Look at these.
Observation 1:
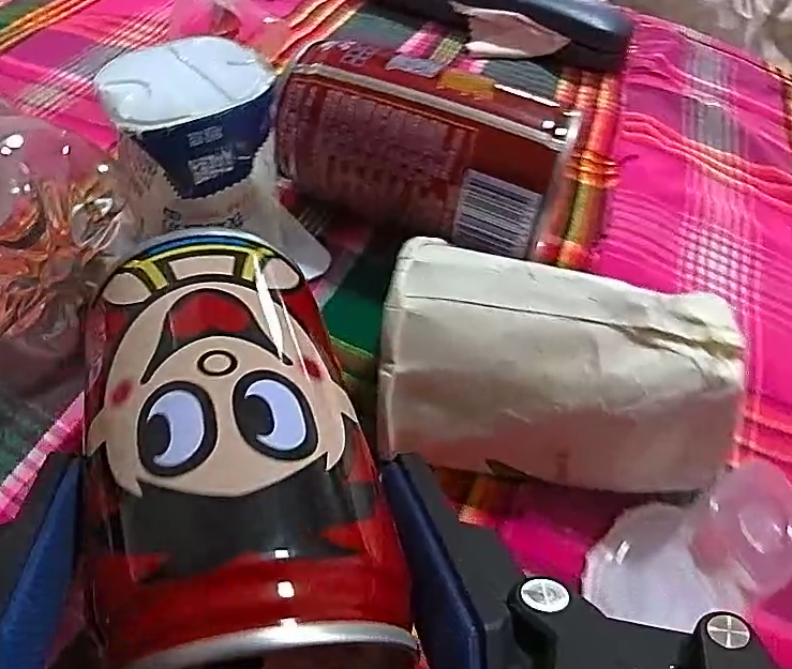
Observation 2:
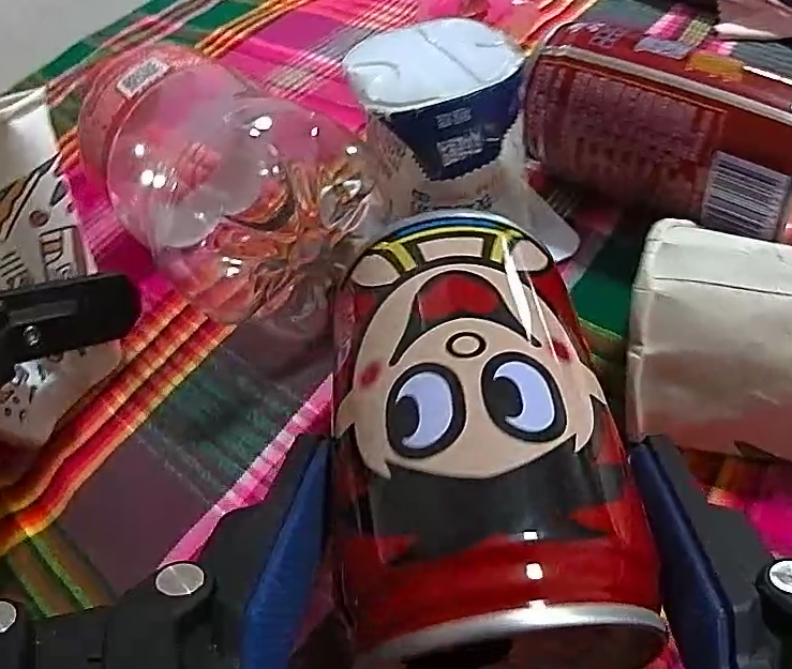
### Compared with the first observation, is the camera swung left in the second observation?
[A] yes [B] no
A

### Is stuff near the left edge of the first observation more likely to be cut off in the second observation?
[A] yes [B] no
B

